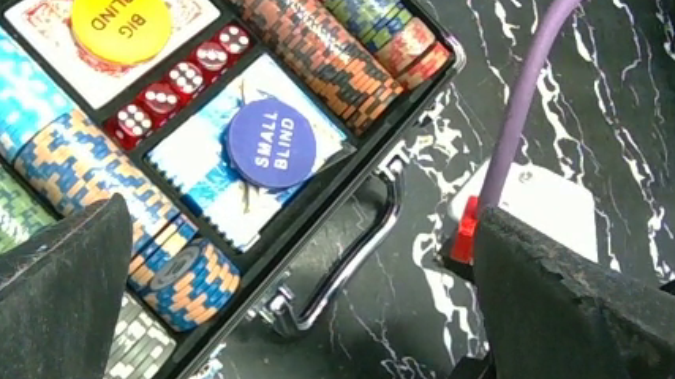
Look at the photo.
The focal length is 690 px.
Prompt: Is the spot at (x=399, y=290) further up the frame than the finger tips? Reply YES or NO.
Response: NO

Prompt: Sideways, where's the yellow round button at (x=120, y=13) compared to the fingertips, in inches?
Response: 3.6 inches left

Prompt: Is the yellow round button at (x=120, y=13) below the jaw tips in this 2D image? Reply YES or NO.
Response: NO

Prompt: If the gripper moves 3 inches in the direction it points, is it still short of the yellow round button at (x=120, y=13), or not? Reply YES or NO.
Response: YES

